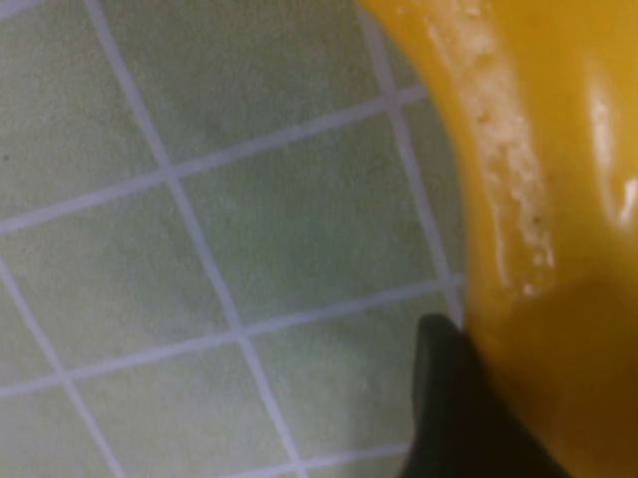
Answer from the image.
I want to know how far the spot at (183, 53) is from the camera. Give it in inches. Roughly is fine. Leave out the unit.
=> 5
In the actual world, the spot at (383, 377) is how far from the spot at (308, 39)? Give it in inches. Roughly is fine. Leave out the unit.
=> 3
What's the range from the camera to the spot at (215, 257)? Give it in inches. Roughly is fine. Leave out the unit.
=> 5
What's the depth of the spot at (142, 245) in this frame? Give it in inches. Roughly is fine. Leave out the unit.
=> 5
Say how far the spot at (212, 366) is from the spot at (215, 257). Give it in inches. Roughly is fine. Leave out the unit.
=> 1
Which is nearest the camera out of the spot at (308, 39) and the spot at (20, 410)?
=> spot at (308, 39)
